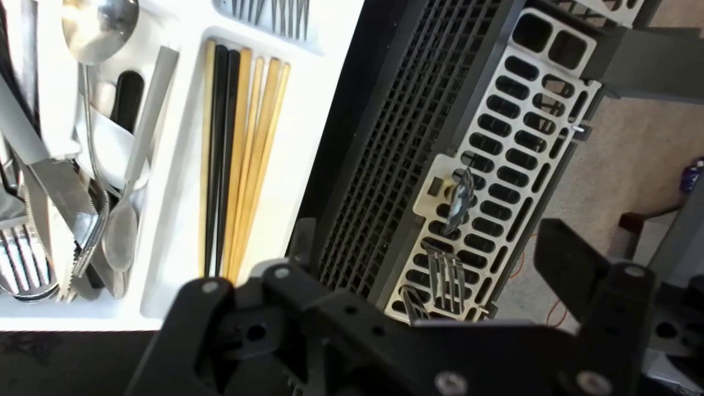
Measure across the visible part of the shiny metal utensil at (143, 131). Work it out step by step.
Real size ≈ 15.2 cm
Endpoints: (113, 269), (162, 47)
Size in the image = √((162 - 113)² + (269 - 47)²) = 227 px
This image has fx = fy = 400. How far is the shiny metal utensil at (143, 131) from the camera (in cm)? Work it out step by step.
Distance = focal length × real size / size in the image = 400 × 15.2 / 227 = 26.8 cm
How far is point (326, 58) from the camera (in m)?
0.291
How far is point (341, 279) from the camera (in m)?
0.321
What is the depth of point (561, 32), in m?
0.245
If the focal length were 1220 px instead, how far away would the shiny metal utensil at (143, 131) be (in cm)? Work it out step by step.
Distance = focal length × real size / size in the image = 1220 × 15.2 / 227 = 81.7 cm
